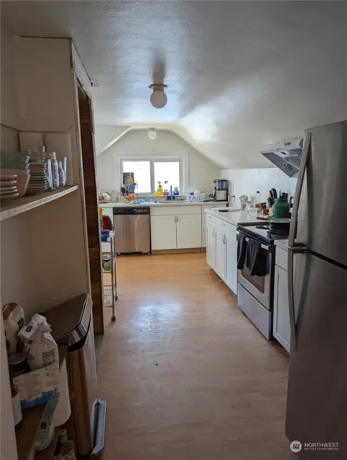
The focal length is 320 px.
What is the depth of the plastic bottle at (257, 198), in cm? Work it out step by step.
Endpoints: (257, 191), (256, 207)
True size ≈ 22.2 cm
Size in the image = sqrt((257 - 256)^2 + (207 - 191)^2) = 16 px
Depth = focal length * true size / size in the image = 320 * 22.2 / 16 = 444.0 cm
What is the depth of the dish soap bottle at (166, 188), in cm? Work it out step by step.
Endpoints: (166, 180), (166, 196)
True size ≈ 30.6 cm
Size in the image = 196 - 180 = 16 px
Depth = focal length * true size / size in the image = 320 * 30.6 / 16 = 612.0 cm
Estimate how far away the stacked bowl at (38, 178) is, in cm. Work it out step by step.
Endpoints: (37, 157), (34, 194)
True size ≈ 14.5 cm
Size in the image = sqrt((37 - 34)^2 + (194 - 157)^2) = 37 px
Depth = focal length * true size / size in the image = 320 * 14.5 / 37 = 125.4 cm
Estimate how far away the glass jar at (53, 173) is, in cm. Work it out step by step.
Endpoints: (51, 152), (53, 189)
True size ≈ 17.1 cm
Size in the image = sqrt((53 - 51)^2 + (189 - 152)^2) = 37 px
Depth = focal length * true size / size in the image = 320 * 17.1 / 37 = 147.9 cm
